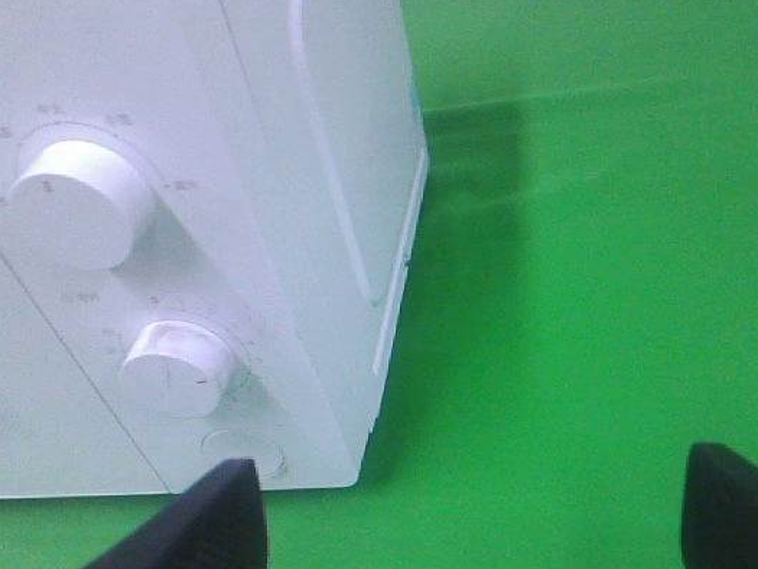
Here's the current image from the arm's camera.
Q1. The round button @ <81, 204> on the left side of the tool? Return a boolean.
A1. true

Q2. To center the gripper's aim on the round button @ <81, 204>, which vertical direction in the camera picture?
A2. Up, in the camera frame.

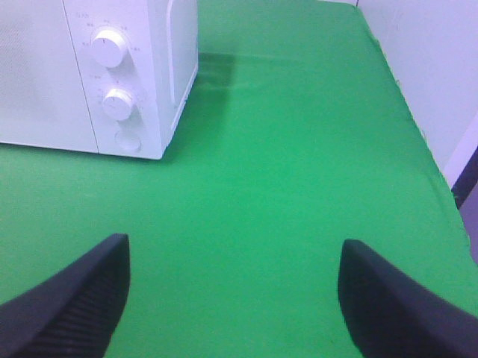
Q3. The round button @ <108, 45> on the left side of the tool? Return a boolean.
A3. true

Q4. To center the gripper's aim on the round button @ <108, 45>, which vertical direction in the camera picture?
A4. Up, in the camera frame.

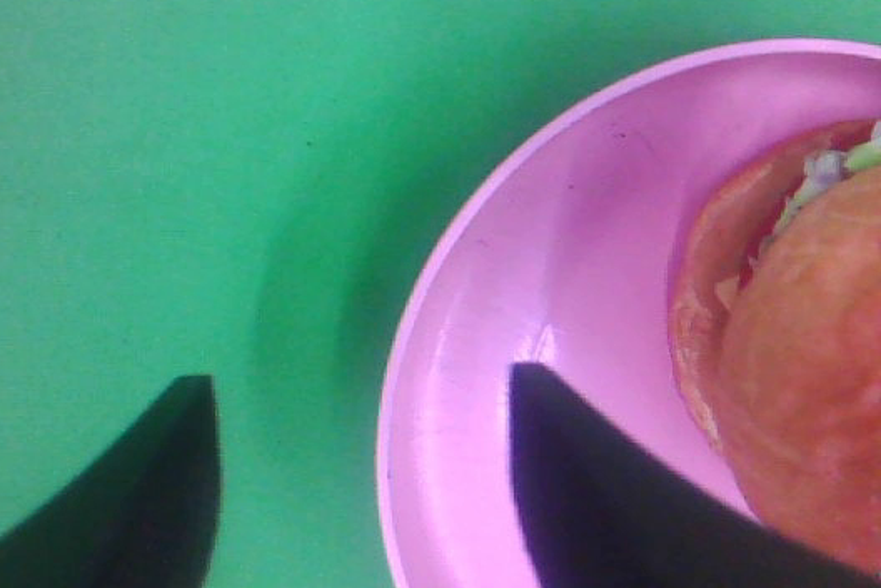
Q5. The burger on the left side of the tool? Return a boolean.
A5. false

